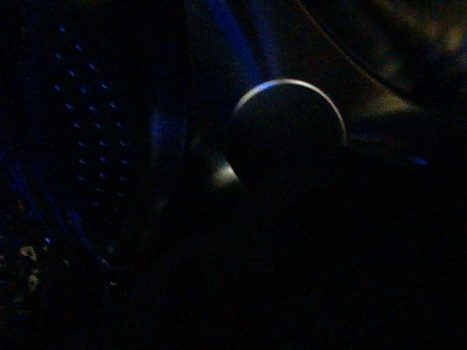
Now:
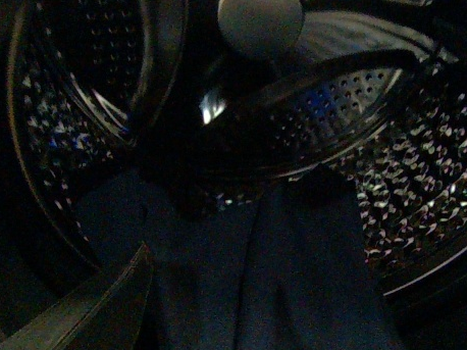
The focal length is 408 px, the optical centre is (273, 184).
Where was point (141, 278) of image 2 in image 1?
on the gripper
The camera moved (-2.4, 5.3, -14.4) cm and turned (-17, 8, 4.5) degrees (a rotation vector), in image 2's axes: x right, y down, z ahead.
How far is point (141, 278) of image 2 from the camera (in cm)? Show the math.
In image 1: it moves with the camera, so can't triangulate
Depth by eye: about 9.6 cm
